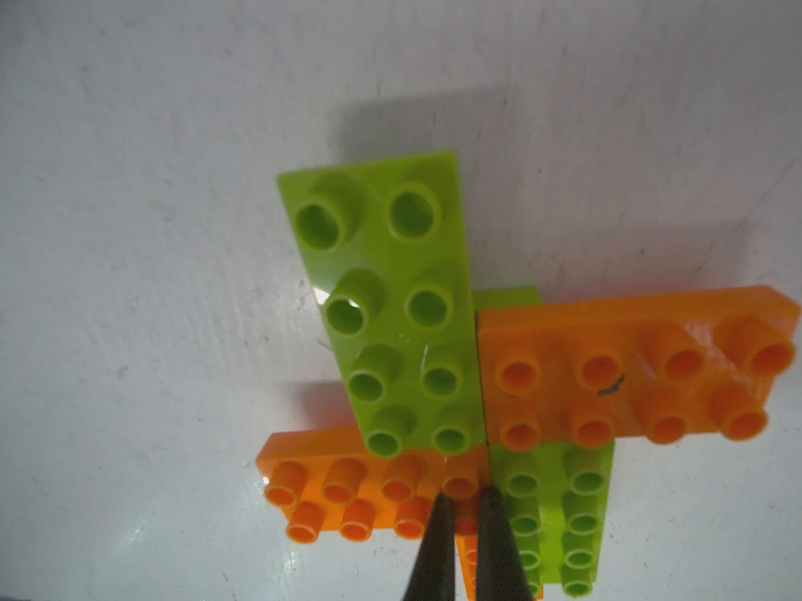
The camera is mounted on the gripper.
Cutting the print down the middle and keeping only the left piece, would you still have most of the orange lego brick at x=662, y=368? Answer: No
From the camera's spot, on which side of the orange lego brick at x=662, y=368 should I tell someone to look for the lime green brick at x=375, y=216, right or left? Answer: Left
